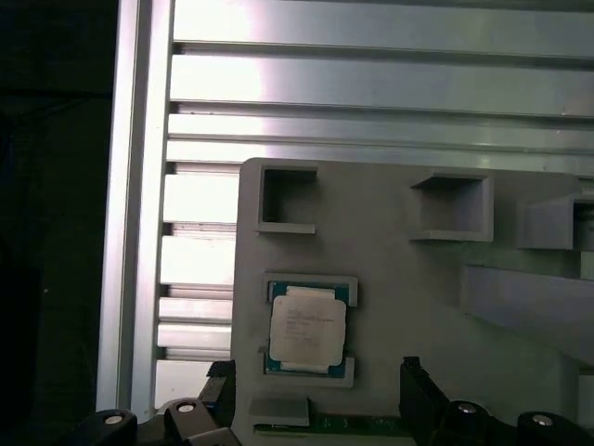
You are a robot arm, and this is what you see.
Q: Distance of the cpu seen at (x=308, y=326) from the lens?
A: around 21.5 cm
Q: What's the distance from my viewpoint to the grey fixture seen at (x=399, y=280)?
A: around 23.0 cm
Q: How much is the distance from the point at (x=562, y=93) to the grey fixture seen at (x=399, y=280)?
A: around 16.6 cm
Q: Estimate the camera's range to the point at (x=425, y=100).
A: around 24.2 cm
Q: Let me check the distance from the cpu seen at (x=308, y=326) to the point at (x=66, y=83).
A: around 120.8 cm
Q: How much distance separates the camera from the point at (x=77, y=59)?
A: around 108.2 cm
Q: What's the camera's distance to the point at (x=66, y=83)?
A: around 108.2 cm
